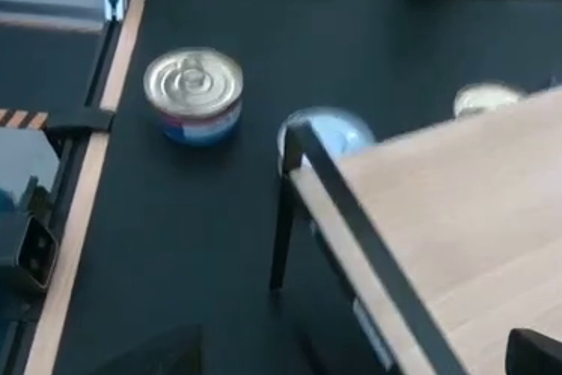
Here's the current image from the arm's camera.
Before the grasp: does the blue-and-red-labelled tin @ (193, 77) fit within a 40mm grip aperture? No
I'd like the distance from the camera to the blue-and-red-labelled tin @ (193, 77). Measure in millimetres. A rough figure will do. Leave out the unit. 438
